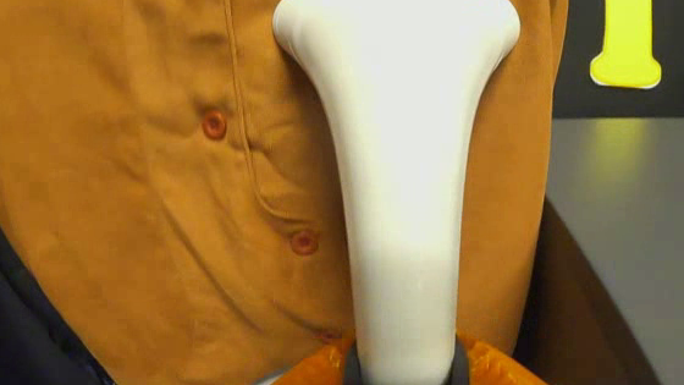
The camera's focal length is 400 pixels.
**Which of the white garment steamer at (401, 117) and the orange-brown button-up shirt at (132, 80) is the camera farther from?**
orange-brown button-up shirt

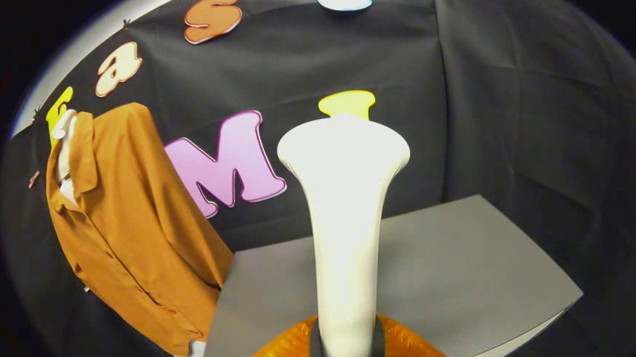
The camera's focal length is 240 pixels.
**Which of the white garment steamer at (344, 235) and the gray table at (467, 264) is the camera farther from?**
gray table

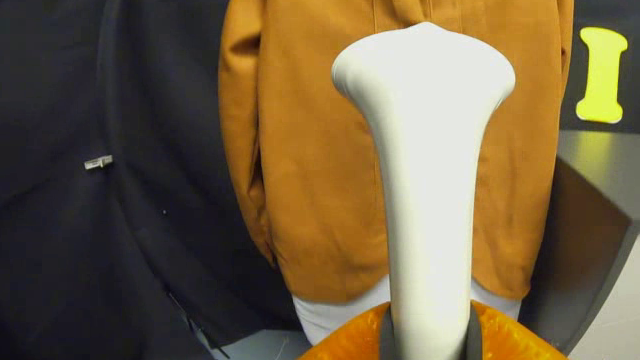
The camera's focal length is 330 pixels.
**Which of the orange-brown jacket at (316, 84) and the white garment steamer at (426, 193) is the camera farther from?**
orange-brown jacket

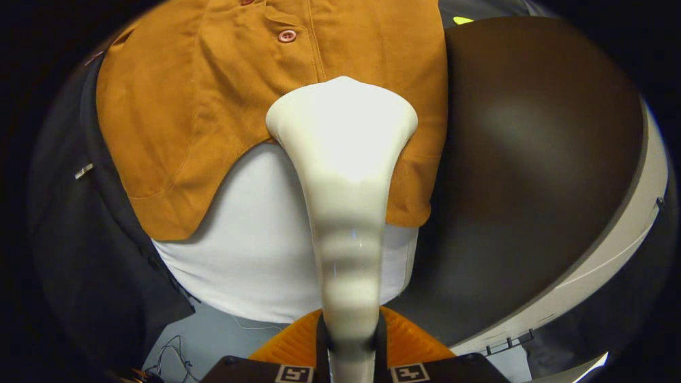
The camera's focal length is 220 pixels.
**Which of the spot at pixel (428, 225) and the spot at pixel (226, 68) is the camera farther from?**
spot at pixel (428, 225)

